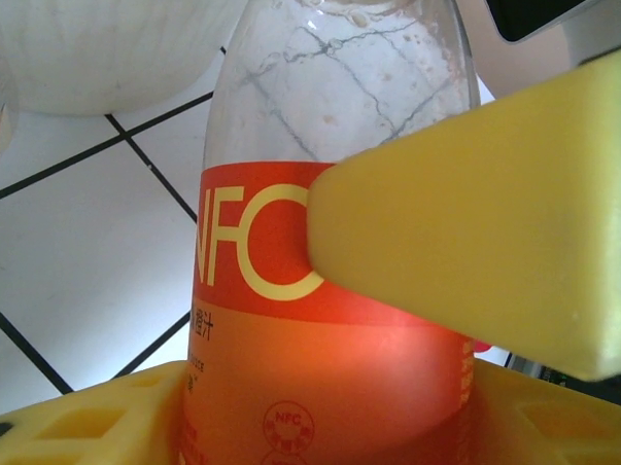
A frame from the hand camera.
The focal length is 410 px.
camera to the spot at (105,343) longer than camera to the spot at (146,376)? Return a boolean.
true

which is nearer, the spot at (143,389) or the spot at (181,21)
the spot at (143,389)

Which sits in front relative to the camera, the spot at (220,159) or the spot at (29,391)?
the spot at (220,159)

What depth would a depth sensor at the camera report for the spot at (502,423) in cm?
6.7 cm

